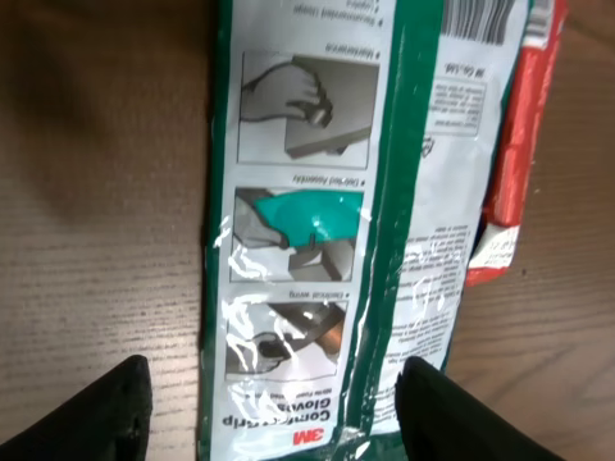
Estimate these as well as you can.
Which way would a fan aimed from the barcode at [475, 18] at the package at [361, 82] push the air, left or right as seen by the camera? left
Which side of the package would I tap, right or left as seen in the image, to move it closer to the barcode? left
